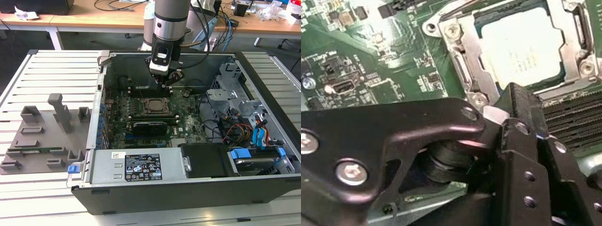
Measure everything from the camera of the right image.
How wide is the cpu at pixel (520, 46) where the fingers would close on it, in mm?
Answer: 49 millimeters.
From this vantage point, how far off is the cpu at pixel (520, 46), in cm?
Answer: 20.8 centimeters.
